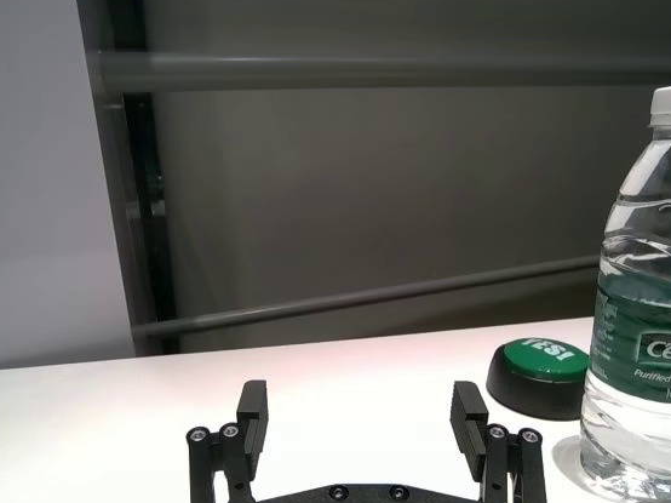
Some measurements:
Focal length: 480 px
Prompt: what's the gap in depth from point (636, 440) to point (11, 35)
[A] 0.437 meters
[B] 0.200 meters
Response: B

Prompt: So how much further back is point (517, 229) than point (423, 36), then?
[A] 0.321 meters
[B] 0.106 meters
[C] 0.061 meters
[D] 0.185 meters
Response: D

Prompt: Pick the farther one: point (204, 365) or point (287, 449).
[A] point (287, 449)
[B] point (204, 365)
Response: B

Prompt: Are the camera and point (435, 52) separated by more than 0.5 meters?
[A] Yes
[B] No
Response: A

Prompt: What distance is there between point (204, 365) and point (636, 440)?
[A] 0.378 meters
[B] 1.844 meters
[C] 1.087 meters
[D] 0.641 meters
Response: A

